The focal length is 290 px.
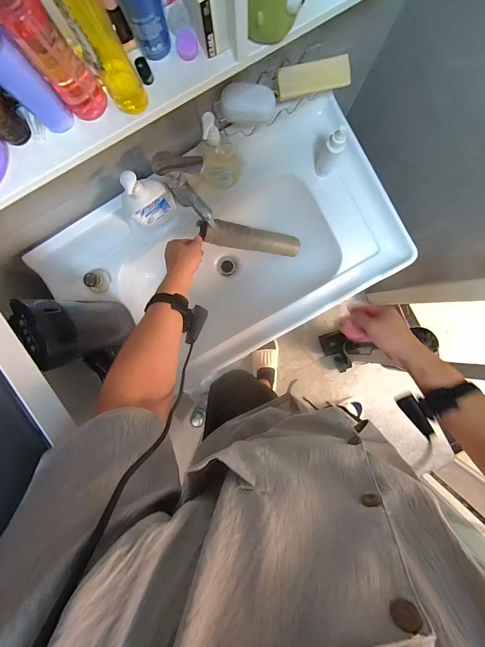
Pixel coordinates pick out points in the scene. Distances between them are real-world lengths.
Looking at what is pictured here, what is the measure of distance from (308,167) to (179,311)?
0.482m

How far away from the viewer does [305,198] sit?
0.713m

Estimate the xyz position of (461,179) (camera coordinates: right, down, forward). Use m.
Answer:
(0.580, -0.382, 0.759)

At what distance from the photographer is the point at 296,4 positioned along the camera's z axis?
0.962 feet

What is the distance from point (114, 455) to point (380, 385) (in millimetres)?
1450

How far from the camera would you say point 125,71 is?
325 mm

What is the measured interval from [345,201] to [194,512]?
714 mm

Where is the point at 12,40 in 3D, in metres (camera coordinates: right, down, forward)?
(-0.205, -0.253, 0.253)

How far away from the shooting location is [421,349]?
0.457 meters

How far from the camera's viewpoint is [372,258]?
68.9 cm

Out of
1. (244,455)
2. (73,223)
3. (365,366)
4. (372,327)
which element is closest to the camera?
(244,455)

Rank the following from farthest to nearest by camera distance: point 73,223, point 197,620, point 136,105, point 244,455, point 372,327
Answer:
point 73,223, point 372,327, point 136,105, point 244,455, point 197,620

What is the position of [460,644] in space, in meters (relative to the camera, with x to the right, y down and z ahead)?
(0.122, 0.179, 0.162)

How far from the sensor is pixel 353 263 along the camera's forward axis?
700 mm

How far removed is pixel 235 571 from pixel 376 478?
0.182 m

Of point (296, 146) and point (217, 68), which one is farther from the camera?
point (296, 146)

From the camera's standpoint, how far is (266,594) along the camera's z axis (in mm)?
167

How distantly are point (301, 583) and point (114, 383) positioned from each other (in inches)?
11.22

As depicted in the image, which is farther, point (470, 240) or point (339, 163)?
point (470, 240)

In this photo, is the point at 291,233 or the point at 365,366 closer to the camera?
the point at 291,233

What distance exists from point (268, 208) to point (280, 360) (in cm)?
85.3

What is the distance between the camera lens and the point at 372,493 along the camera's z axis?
0.865 ft

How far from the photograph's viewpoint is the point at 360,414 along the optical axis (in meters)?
1.455
